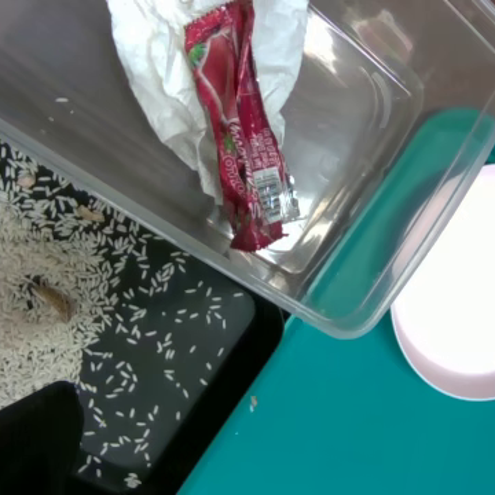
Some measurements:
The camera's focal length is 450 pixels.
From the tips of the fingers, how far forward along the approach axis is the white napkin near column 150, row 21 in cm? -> 19.6 cm in the pointing direction.
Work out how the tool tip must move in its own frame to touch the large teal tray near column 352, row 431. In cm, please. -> 4.3 cm right, 20.9 cm down and 17.9 cm forward.
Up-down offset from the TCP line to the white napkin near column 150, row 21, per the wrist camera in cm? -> Approximately 7.7 cm up.
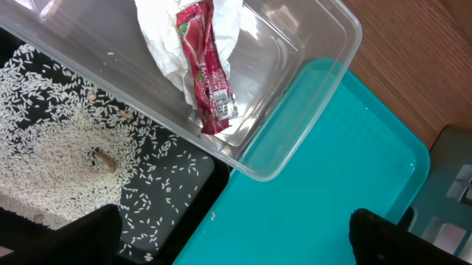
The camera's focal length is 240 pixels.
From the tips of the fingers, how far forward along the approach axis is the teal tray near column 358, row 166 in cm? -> 24.8 cm in the pointing direction.
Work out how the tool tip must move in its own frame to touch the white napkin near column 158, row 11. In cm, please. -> 7.9 cm left, 7.7 cm up and 19.6 cm forward.
